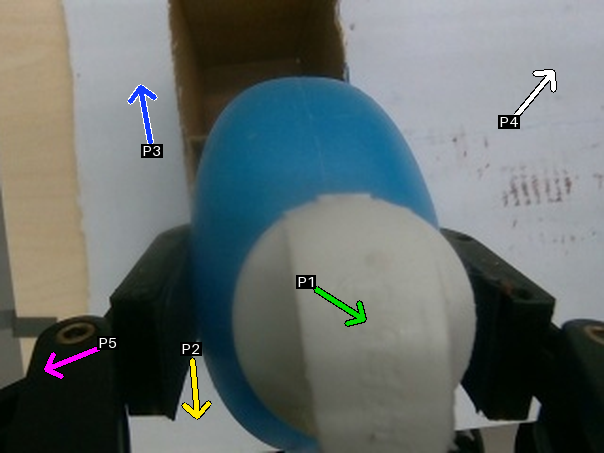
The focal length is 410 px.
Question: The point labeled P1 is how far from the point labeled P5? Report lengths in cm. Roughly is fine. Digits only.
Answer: 5

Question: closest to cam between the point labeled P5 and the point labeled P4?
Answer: point labeled P5

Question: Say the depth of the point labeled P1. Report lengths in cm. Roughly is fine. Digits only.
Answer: 5

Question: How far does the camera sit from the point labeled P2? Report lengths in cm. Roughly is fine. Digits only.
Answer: 40

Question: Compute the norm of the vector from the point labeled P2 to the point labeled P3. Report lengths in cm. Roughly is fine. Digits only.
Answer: 33

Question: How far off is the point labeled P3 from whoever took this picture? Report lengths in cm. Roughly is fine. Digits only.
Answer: 38

